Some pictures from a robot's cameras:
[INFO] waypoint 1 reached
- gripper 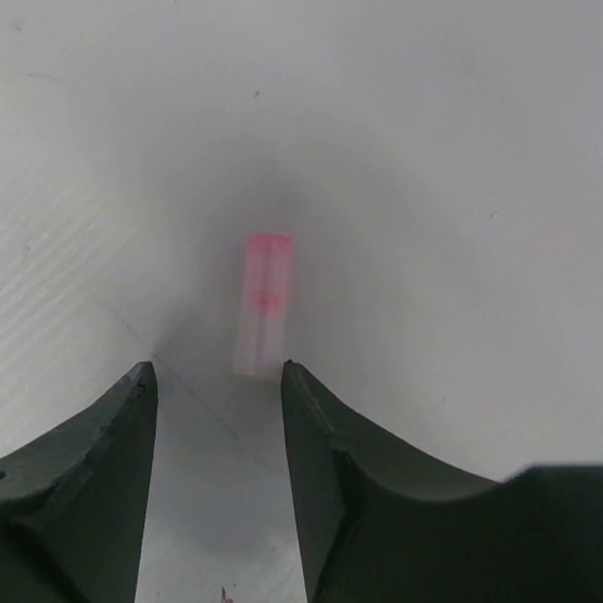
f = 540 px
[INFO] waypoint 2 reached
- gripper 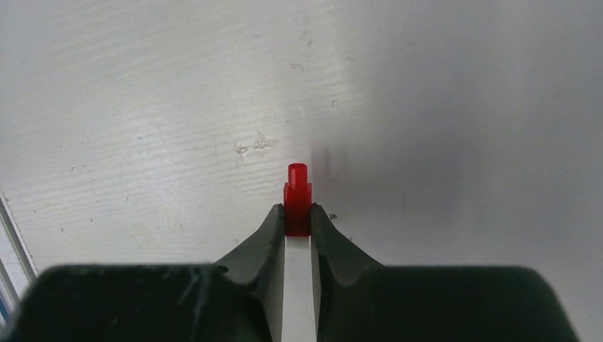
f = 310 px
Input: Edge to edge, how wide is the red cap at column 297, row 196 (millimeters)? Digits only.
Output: 12
